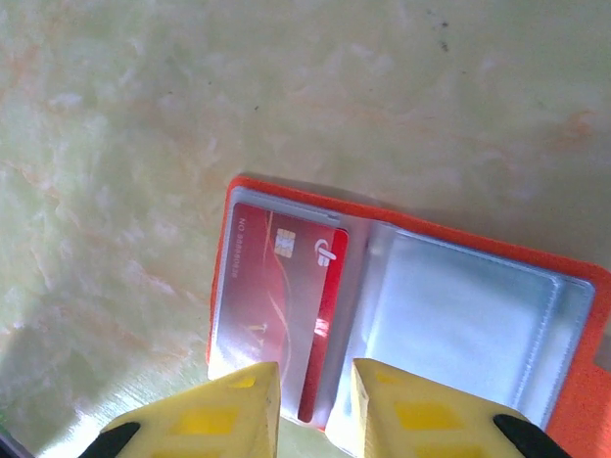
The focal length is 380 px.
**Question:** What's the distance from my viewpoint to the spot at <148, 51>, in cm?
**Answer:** 19.0 cm

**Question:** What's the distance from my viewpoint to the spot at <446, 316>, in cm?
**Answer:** 13.2 cm

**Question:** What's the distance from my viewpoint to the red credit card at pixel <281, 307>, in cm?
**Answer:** 16.2 cm

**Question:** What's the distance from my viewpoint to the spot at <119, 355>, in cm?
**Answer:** 23.1 cm

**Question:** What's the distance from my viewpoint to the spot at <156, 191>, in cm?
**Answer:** 19.9 cm

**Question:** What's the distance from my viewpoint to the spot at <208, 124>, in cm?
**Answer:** 17.9 cm

